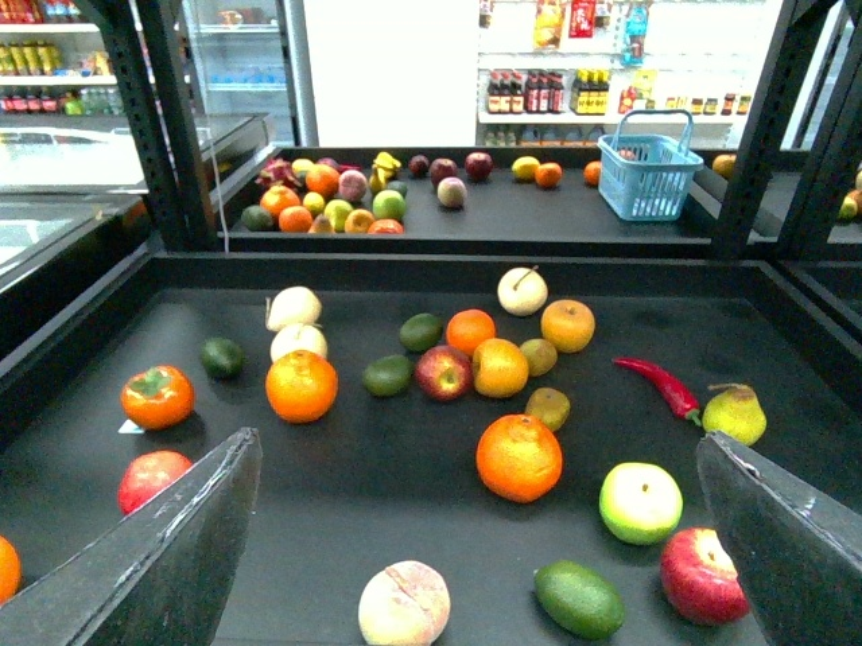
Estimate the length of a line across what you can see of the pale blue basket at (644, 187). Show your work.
Actual size ~ 25.0 cm
Edges: (602, 165), (702, 165)
Apparent size = 702 - 602 = 100 px
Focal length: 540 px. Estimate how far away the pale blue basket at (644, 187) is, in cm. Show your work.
Distance from the camera = focal length * actual size / apparent size = 540 * 25.0 / 100 = 135.0 cm
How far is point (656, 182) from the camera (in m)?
1.270
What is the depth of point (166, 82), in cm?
91.5
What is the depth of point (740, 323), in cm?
91.3
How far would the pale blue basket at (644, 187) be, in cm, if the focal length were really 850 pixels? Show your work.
Distance from the camera = focal length * actual size / apparent size = 850 * 25.0 / 100 = 212.5 cm
